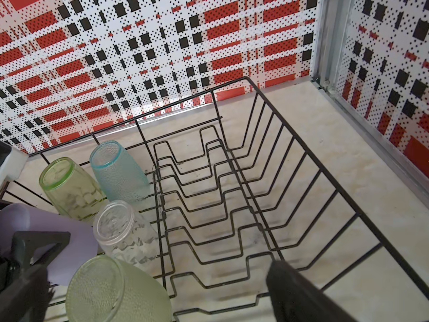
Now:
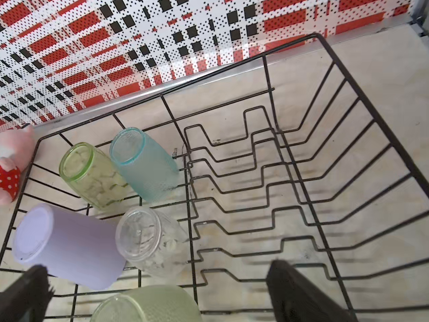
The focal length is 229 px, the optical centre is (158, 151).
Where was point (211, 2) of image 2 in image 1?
[174, 59]
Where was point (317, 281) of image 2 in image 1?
[264, 259]
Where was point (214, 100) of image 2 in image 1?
[178, 132]
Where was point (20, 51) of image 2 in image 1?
[6, 88]
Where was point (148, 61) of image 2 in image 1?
[123, 103]
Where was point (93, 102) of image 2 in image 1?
[70, 138]
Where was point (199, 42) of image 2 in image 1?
[165, 89]
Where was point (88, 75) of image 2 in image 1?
[67, 113]
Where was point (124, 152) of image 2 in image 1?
[102, 158]
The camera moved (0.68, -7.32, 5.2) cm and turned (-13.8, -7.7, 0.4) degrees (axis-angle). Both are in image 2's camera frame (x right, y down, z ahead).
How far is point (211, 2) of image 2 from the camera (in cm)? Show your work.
Same point in image 1: (174, 59)
Lens distortion: small, but non-square pixels can throw off triangulation
Estimated depth ≈ 41.3 cm
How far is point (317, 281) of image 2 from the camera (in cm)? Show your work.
Same point in image 1: (264, 259)
Lens distortion: small, but non-square pixels can throw off triangulation
Estimated depth ≈ 24.7 cm
